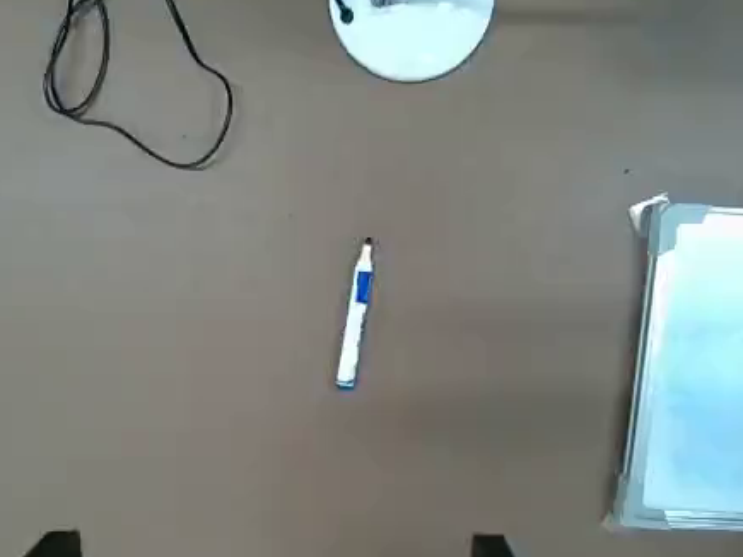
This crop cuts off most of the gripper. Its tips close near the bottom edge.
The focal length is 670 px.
Aligning with the marker. Lateral correction? Vertical correction (mm)? Roughly is fine.
Answer: 34 millimetres to the right / 9 millimetres up
How far forward must the end effector still travel before its fingertips come level with the marker (mm)? Roughly is fine.
Answer: 443 millimetres
